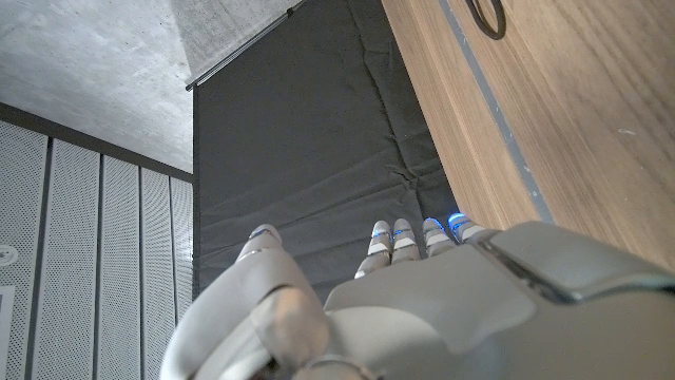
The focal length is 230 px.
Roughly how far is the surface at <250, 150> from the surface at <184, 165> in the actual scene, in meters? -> Roughly 1.168 meters.
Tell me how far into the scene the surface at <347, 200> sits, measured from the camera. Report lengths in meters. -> It's about 0.679 meters away.
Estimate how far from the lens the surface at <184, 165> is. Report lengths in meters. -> Around 1.709 meters.
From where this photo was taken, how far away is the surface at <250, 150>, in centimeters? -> The surface at <250, 150> sits about 86.5 centimeters away.
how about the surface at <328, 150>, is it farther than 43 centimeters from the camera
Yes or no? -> Yes.
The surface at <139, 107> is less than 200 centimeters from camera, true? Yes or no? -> Yes.
